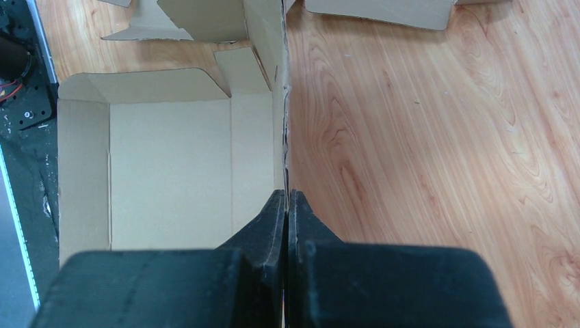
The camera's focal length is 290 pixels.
The point at (174, 228) closer than the point at (514, 147)? Answer yes or no. No.
Is the point at (337, 14) less than 70 cm out from the lens? Answer yes or no. Yes.
The point at (331, 164) — depth? Reply in plain English. Around 36.5 cm.
I want the one farther from the camera, the point at (50, 267) or the point at (535, 294). Reply in plain English. The more distant is the point at (50, 267).
What's the z-distance of the point at (227, 41) from the camera? Reply in plain English. Its depth is about 38.8 cm.
how far between the point at (331, 164) and the point at (50, 267)
Reply in plain English. About 43.2 cm.
